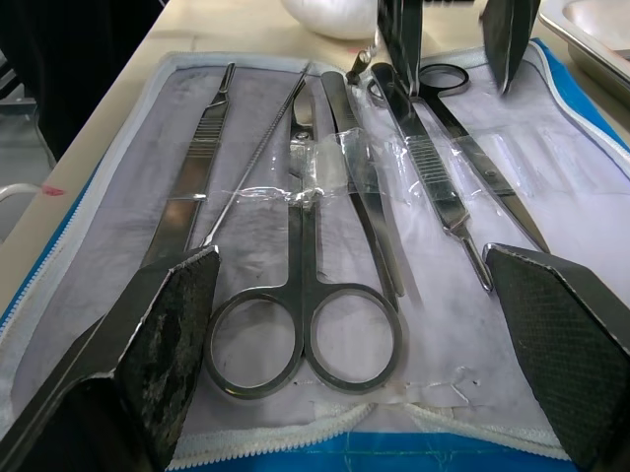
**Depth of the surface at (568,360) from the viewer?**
6.7 cm.

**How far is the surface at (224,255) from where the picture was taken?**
10.6 cm.

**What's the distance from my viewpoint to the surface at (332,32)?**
21.7 cm.

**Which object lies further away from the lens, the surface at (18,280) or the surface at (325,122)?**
The surface at (325,122).

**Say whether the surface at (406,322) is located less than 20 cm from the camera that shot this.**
Yes.

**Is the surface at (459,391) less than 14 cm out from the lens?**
Yes.

